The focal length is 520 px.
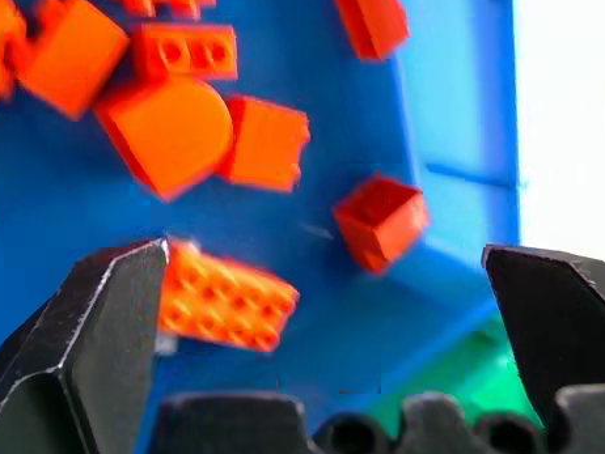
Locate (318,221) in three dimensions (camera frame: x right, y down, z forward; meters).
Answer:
(0.007, -0.002, 0.233)

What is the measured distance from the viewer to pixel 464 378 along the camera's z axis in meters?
0.22

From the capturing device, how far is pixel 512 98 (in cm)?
20.7

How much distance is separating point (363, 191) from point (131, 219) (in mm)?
105

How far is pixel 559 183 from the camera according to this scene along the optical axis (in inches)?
14.26

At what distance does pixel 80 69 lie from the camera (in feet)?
0.48

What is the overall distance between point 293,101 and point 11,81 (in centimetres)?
10.1

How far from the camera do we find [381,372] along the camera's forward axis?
214 mm

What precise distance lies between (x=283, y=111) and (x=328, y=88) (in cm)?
3.4

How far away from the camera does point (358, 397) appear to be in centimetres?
20.6

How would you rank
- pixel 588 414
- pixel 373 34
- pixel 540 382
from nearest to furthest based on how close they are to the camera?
pixel 588 414 < pixel 540 382 < pixel 373 34

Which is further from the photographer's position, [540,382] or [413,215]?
[413,215]

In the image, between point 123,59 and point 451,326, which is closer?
point 123,59

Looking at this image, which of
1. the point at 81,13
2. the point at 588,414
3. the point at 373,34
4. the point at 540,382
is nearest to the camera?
the point at 588,414

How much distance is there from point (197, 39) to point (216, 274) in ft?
0.26

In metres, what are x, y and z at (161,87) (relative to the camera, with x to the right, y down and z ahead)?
(-0.040, -0.040, 0.149)

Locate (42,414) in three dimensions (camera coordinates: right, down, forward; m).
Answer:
(-0.031, 0.022, 0.059)

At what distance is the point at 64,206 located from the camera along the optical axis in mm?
167

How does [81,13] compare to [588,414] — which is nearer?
[588,414]

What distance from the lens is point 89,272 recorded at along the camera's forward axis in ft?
0.25

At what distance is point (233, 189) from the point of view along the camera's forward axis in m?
0.20

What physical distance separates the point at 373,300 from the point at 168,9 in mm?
154

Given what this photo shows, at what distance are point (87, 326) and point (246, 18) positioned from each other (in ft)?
0.48
